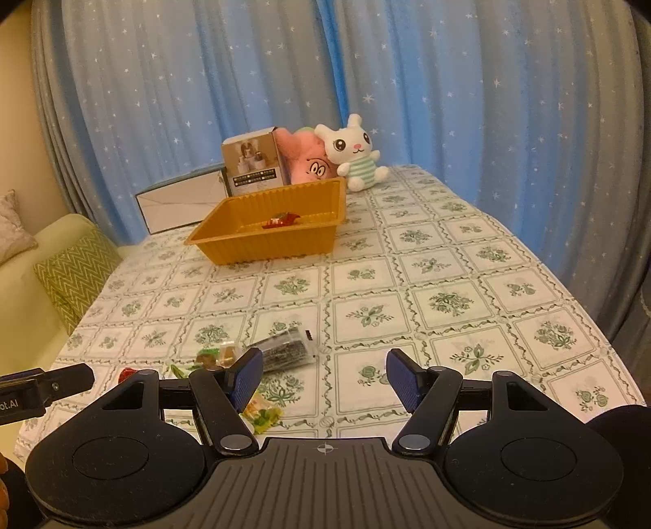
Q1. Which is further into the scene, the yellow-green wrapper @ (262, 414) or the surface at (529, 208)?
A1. the surface at (529, 208)

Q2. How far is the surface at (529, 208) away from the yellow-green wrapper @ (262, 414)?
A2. 41.7 inches

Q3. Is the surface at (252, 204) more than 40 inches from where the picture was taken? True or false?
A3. false

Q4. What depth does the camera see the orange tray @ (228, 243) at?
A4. 19.0 inches

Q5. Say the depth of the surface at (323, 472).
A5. 1.9 inches

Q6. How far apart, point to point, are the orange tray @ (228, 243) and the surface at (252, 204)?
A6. 7.3 inches

